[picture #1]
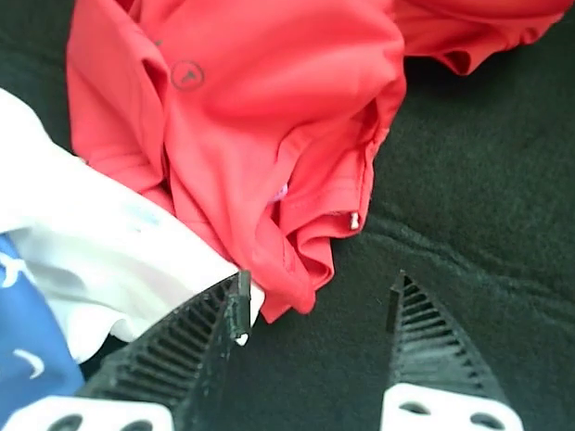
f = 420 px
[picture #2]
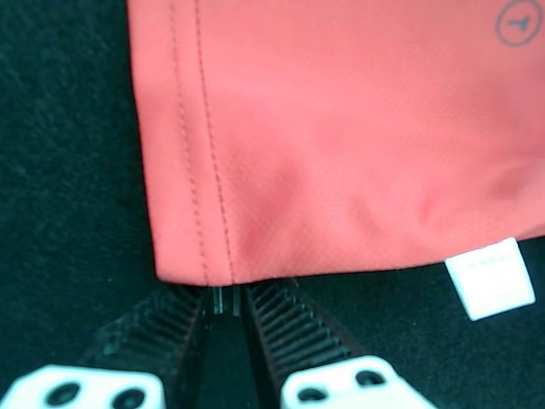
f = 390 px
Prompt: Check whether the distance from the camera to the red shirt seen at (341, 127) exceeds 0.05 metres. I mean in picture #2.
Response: Yes.

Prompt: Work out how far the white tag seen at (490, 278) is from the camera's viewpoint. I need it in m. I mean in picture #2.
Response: 0.123 metres.

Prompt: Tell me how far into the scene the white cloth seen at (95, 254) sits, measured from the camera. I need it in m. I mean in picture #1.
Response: 0.138 metres.

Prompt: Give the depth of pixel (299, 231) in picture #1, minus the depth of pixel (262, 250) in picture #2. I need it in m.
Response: 0.069 metres.

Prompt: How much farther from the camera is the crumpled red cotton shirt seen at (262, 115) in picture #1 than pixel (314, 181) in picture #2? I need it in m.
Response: 0.059 metres.

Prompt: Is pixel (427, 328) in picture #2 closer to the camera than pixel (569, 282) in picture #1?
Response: Yes.

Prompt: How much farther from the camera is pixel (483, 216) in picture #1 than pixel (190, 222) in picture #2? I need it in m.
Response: 0.091 metres.

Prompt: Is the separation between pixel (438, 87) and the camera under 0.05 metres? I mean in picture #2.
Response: No.

